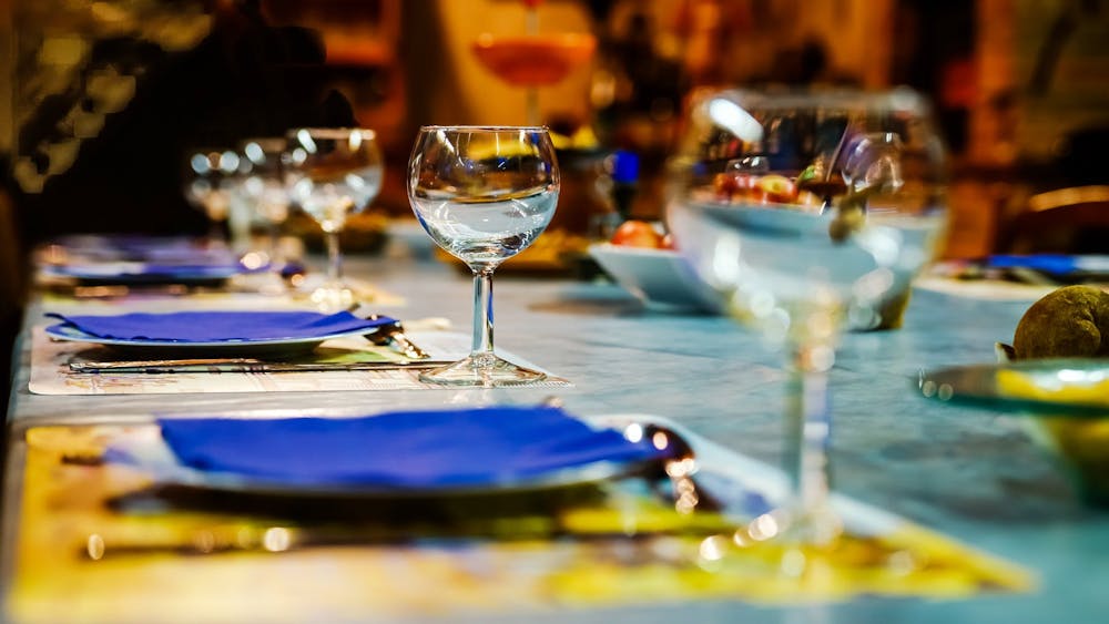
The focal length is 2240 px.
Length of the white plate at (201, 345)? I'd say 0.6 ft.
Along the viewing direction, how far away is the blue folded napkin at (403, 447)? 3.2 ft, roughly.
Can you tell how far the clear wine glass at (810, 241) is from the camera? 2.9 ft from the camera.
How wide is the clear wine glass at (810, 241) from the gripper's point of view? I'd estimate 0.3 ft.
